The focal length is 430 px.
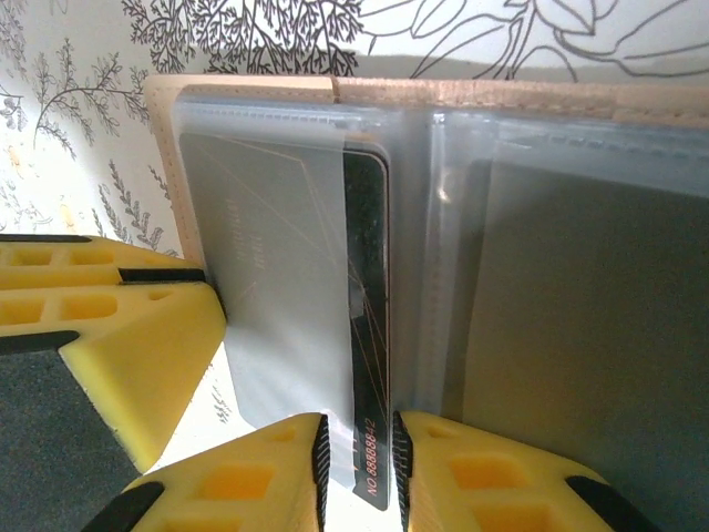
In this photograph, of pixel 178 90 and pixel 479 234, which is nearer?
pixel 479 234

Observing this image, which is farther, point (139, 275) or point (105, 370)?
point (139, 275)

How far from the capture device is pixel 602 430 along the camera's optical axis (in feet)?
0.201

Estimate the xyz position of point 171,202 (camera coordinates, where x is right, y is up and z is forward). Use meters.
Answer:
(-0.058, 0.020, 0.135)

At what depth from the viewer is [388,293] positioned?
0.074 m

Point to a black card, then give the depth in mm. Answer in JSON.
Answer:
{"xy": [368, 333], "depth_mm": 81}

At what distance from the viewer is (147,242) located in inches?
6.14

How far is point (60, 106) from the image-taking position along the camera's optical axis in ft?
0.539

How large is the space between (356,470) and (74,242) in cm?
9.6

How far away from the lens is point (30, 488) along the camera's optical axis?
78mm

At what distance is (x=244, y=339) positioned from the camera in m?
0.113

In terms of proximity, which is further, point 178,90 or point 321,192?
point 178,90

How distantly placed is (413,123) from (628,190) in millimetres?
29

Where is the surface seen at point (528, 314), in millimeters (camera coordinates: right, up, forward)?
(24, -7, 62)

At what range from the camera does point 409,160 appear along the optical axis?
0.064m

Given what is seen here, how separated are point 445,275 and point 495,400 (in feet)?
0.075

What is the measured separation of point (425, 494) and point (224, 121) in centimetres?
7.6

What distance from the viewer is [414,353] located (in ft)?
0.253
